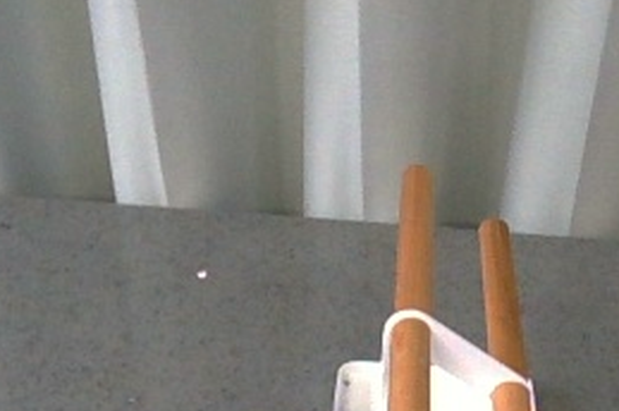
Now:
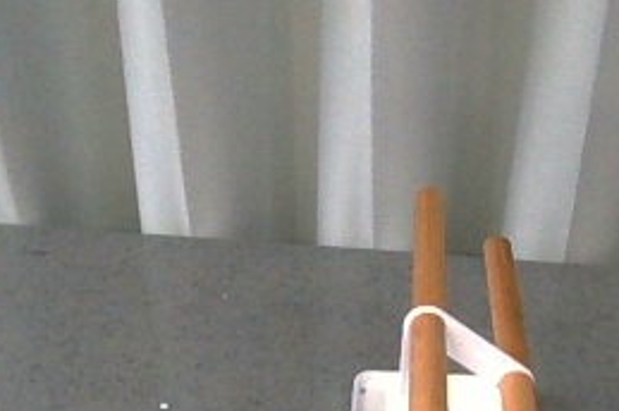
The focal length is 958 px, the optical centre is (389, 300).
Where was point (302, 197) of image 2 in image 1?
[287, 165]
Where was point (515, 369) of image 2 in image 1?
[510, 378]
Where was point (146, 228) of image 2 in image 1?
[121, 197]
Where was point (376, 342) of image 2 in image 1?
[363, 327]
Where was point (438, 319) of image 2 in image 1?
[422, 324]
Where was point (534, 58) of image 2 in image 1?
[537, 16]
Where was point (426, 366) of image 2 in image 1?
[409, 372]
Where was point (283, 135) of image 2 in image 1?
[266, 98]
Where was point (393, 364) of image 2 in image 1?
[381, 352]
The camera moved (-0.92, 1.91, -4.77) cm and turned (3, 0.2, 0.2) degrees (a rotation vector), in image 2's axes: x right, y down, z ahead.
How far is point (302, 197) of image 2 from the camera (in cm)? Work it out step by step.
In image 1: (287, 165)
Lens distortion: small
Without the rotation = (287, 165) rotated by (-3, -0.2, -0.2) degrees = (284, 216)
Disparity in y = 216 - 197 = 19 px
Pixels from centre = 216 - 300 = -84 px
Depth = (focal length · move down - pixels from centre · move ahead) / disparity = (958 · 1.91 - (-84) · (-4.77)) / 19 = (1829.78 - 400.68) / 19 = 1429.1 / 19 = 75.2 cm
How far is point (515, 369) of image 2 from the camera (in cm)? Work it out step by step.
In image 1: (510, 378)
Lens distortion: small
Without the rotation = (510, 378) rotated by (-3, -0.2, -0.2) degrees = (508, 428)
Disparity in y = 428 - 369 = 59 px
Pixels from centre = 428 - 300 = 128 px
Depth = (focal length · move down - pixels from centre · move ahead) / disparity = (958 · 1.91 - 128 · (-4.77)) / 59 = (1829.78 - (-610.56)) / 59 = 2440.34 / 59 = 41.4 cm
